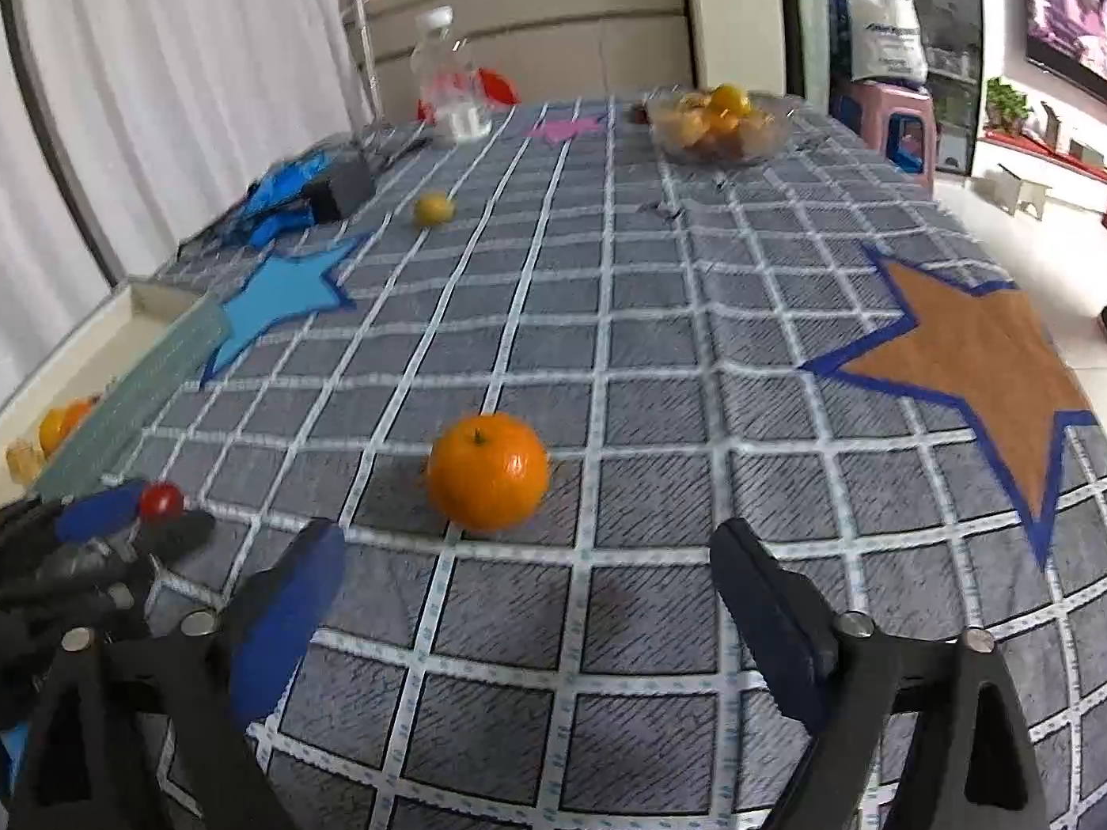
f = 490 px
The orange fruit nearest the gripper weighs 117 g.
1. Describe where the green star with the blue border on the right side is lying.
The star with the blue border on the right is brown, not green, and it lies on the tablecloth.
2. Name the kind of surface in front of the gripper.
A table covered with a checked cloth
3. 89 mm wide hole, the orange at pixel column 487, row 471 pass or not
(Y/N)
Y
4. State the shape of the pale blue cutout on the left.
A star
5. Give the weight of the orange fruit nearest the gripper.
117 g
